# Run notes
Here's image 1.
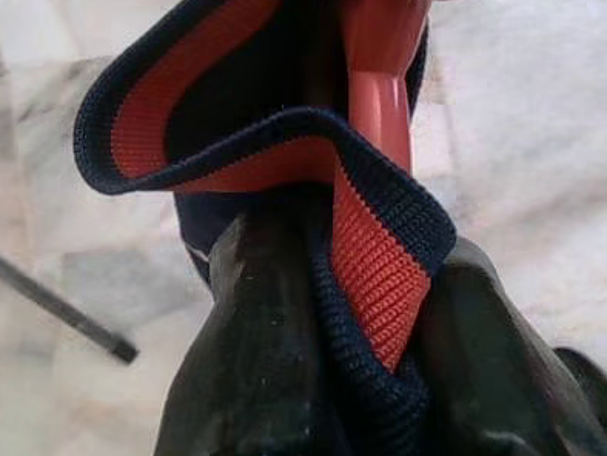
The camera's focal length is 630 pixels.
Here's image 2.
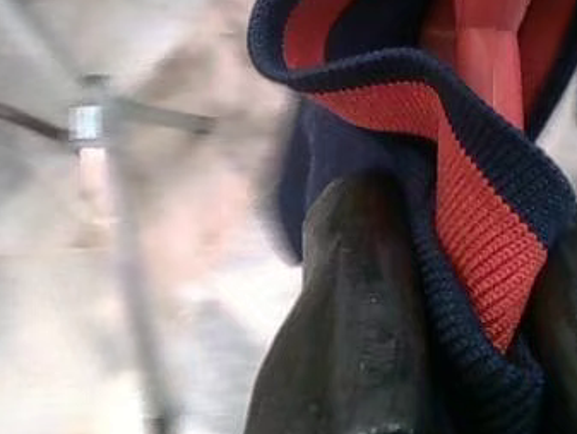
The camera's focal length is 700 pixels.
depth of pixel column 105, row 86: 71.8 centimeters
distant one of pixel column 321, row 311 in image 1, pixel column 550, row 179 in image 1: pixel column 550, row 179 in image 1
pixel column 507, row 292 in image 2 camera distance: 6.4 centimeters
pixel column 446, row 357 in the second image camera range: 6.3 centimeters
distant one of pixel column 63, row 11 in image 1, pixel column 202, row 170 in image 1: pixel column 63, row 11 in image 1
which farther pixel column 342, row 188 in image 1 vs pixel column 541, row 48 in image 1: pixel column 541, row 48 in image 1
